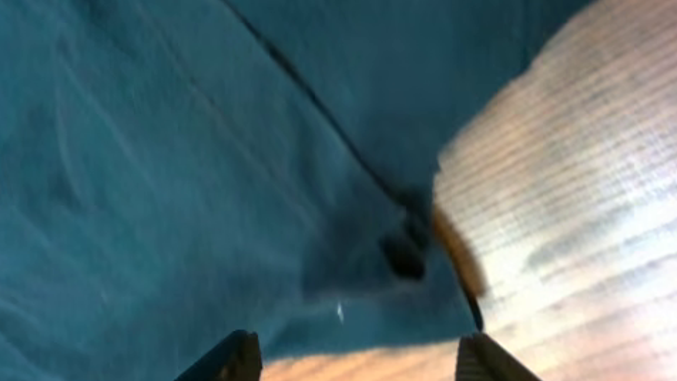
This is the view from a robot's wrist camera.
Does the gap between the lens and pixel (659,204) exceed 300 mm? No
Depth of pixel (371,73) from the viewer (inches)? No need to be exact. Somewhere near 5 in.
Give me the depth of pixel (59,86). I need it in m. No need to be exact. I'd estimate 0.16 m.
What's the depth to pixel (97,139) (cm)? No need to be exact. 17 cm, roughly.
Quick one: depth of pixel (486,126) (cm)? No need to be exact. The camera is 12 cm from pixel (486,126).
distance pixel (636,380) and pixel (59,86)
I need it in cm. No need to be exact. Roughly 22 cm in a straight line.
